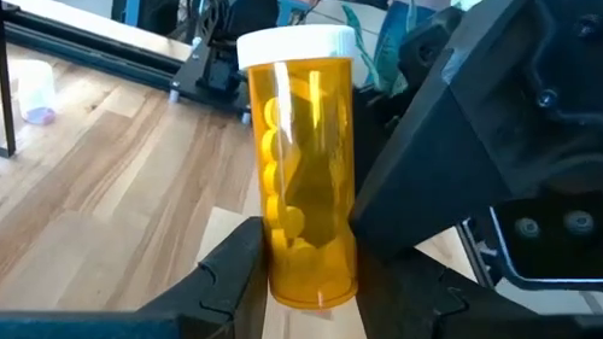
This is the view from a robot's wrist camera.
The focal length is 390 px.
Quick question, how long is the orange vial?
1) 1.2 in
2) 5.4 in
3) 2.5 in
Answer: 3
How far away from the viewer does the orange vial sit?
1) 3.5 in
2) 2.4 in
3) 1.7 in
4) 1.2 in
Answer: 1
The orange vial — how wide is it in reality?
1) 0.9 in
2) 1.8 in
Answer: 1
